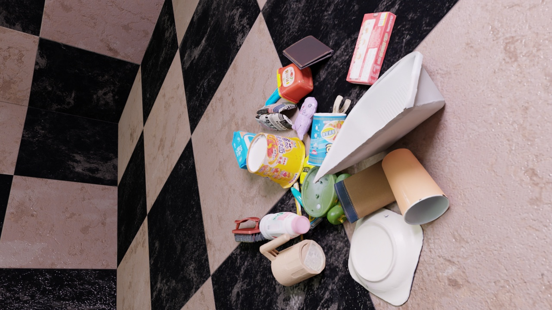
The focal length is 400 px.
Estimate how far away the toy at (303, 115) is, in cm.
101.7
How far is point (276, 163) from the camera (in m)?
0.98
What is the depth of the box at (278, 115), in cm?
113.1
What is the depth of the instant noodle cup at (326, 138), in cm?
85.4
